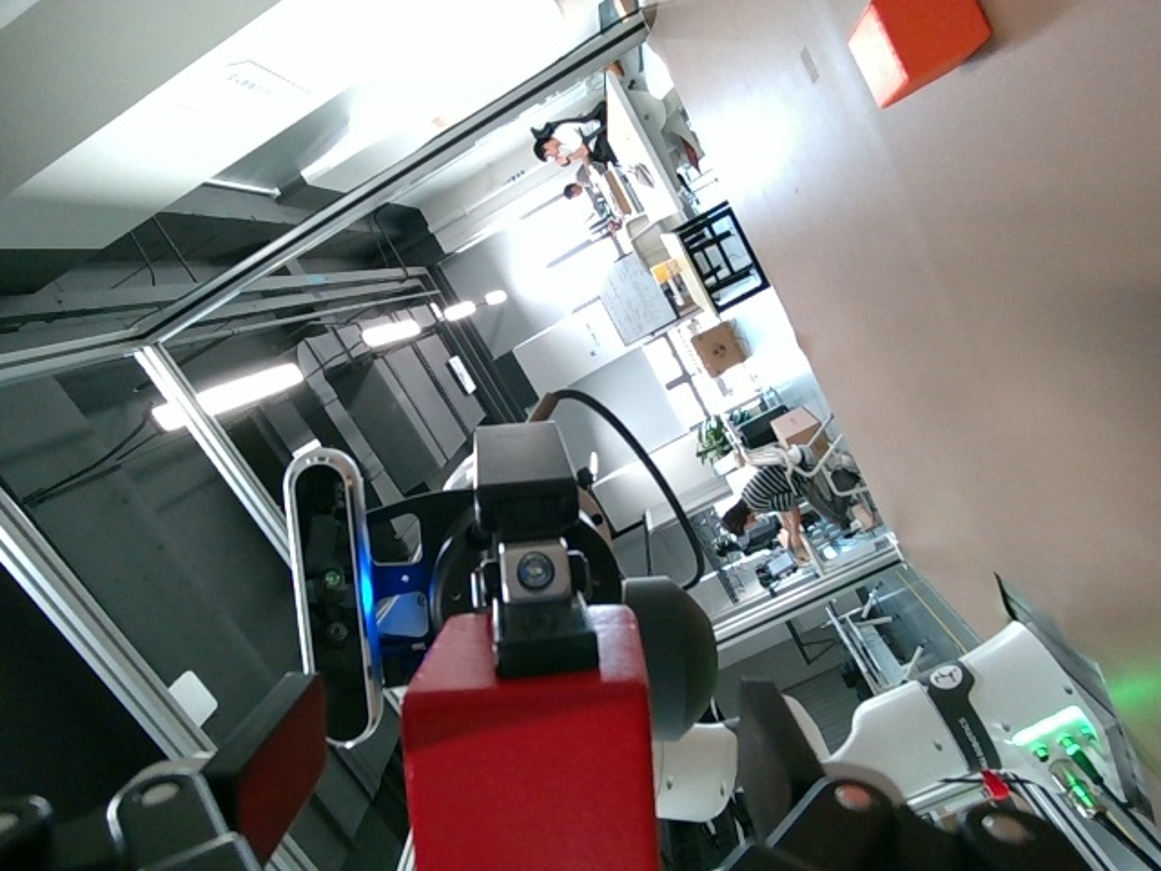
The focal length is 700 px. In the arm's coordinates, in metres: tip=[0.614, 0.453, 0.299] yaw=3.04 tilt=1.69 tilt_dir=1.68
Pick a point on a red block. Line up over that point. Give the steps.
Red block: at (530, 770)
Spot straight below the gripper: right of the image
Gap right in the image: about -0.013 m
Gap up in the image: about 0.036 m
Image right, in the arm's axes = (cos(yaw), sin(yaw)) = (cos(3.04), sin(3.04)) = (-0.995, 0.101)
Image up, in the arm's axes = (-sin(yaw), cos(yaw)) = (-0.101, -0.995)
Move = gap right * image right + gap up * image up = -0.013 * (-0.995, 0.101) + 0.036 * (-0.101, -0.995) = (0.009, -0.037) m
Target = tip + move = (0.614, 0.453) + (0.009, -0.037) = (0.623, 0.416) m
Distance to move = sqrt(0.009^2 + (-0.037)^2) = 0.038 m
Already lined up (within 0.02 m)? 0.038 >= 0.02, so no
